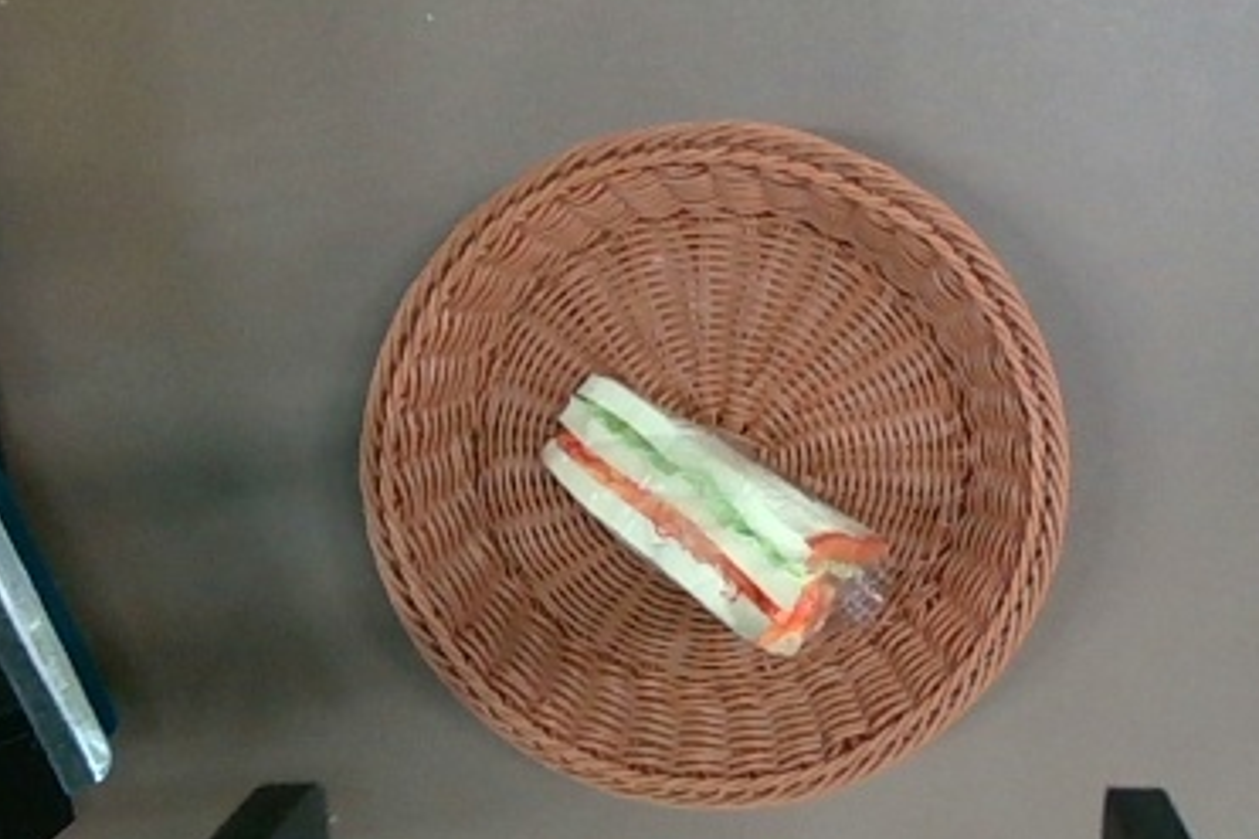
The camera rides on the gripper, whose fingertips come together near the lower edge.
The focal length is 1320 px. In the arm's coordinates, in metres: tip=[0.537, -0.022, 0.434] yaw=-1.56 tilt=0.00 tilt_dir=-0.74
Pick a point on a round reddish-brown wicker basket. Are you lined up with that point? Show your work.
Round reddish-brown wicker basket: at (765, 280)
Spot straight below the gripper: (787, 350)
Gap right in the picture: about -0.009 m
Gap up in the picture: about 0.031 m
Picture right, in the arm's axes = (cos(yaw), sin(yaw)) = (cos(-1.56), sin(-1.56)) = (0.011, -1.000)
Picture up, in the arm's axes = (-sin(yaw), cos(yaw)) = (1.000, 0.011)
Move = gap right * picture right + gap up * picture up = -0.009 * (0.011, -1.000) + 0.031 * (1.000, 0.011) = (0.031, 0.009) m
Target = tip + move = (0.537, -0.022) + (0.031, 0.009) = (0.568, -0.013) m
Distance to move = sqrt(0.031^2 + 0.009^2) = 0.032 m
Lined up (within 0.02 m)? 0.032 >= 0.02, so no
